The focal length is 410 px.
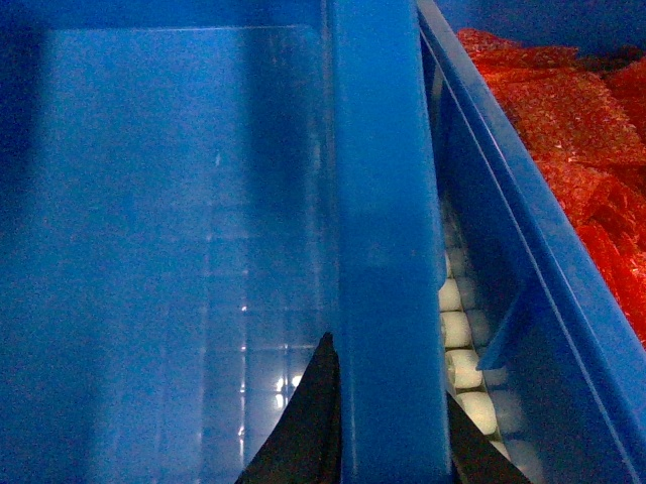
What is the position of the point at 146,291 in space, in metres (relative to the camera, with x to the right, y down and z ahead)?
(-0.102, 0.023, 0.224)

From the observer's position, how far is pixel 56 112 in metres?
0.261

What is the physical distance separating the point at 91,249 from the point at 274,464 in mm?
216

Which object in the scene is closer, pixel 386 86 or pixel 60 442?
pixel 386 86

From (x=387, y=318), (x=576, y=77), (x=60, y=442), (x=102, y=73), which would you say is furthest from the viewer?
(x=576, y=77)

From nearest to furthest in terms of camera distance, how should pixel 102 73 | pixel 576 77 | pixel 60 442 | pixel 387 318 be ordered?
pixel 387 318, pixel 60 442, pixel 102 73, pixel 576 77

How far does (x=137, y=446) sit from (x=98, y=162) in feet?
0.548

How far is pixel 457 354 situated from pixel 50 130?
0.304 m

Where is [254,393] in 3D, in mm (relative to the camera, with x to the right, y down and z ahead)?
(-39, 74, 207)

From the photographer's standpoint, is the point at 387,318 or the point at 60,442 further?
the point at 60,442

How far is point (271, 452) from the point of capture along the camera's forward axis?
0.207 feet

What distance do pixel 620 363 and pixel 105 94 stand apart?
31.2cm

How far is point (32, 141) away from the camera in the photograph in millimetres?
254

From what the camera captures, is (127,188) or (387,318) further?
(127,188)

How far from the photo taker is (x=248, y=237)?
236 mm

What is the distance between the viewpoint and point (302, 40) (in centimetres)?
28.5

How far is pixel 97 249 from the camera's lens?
9.12 inches

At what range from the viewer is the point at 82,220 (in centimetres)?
23.7

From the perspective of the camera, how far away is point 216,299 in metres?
0.223

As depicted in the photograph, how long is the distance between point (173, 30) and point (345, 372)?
0.306 metres

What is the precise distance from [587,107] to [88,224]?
428 mm

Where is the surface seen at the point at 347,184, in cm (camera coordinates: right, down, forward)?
(0.3, -1.1, 6.7)

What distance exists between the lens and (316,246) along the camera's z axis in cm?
23.9
